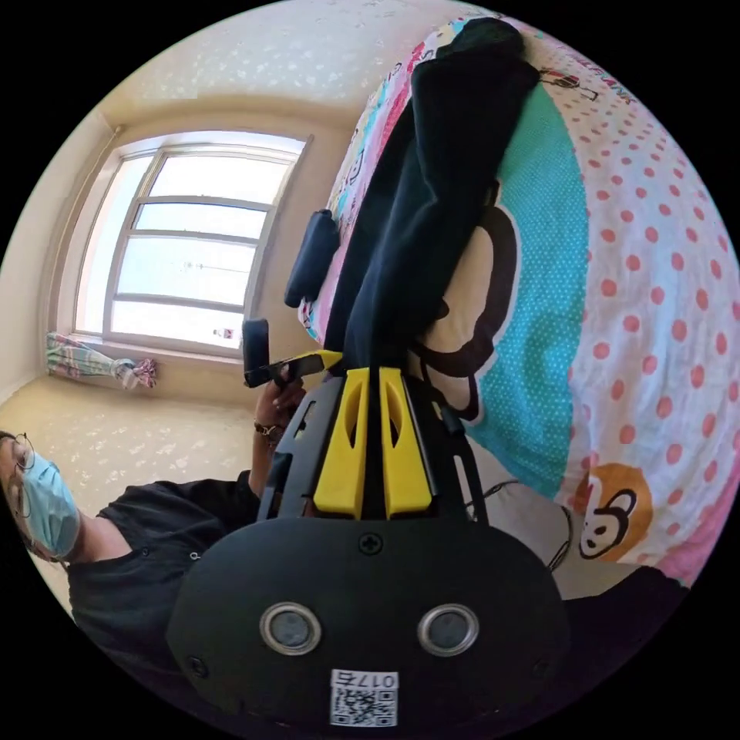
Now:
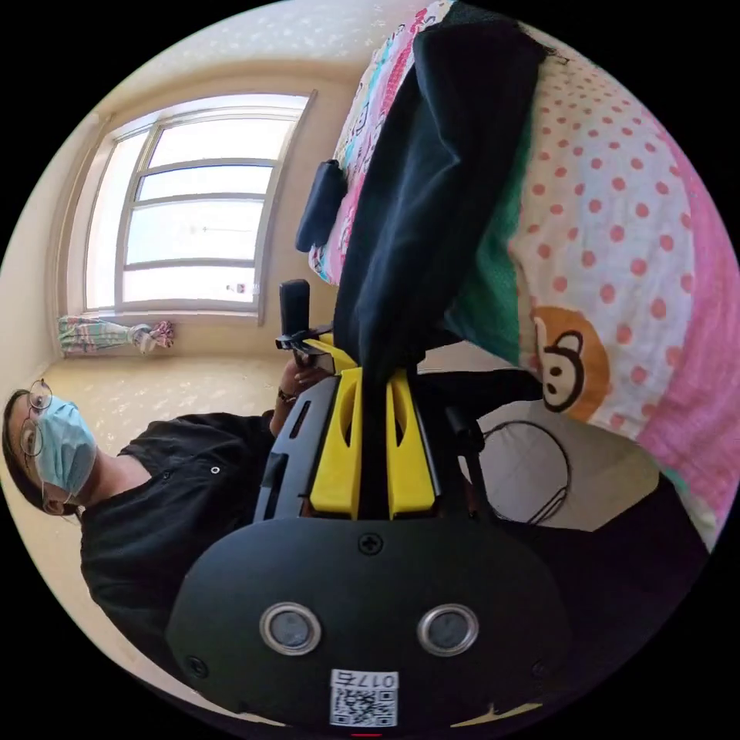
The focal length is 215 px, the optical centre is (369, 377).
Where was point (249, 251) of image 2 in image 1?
[239, 297]
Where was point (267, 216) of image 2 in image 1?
[259, 262]
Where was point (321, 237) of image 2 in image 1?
[311, 292]
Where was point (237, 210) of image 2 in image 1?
[231, 252]
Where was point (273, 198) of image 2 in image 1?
[265, 244]
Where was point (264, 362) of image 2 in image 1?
[248, 412]
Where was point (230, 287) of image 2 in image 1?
[218, 331]
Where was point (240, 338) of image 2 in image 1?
[224, 385]
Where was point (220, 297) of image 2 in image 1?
[207, 340]
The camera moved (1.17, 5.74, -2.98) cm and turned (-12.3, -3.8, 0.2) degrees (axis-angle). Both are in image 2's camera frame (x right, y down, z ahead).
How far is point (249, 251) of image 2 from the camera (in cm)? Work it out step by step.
Match in image 1: (239, 297)
Lens distortion: too large to triangulate
Estimated depth ≈ 133.0 cm
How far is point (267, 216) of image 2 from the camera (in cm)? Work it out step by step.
Match in image 1: (259, 262)
Lens distortion: too large to triangulate
Estimated depth ≈ 115.8 cm
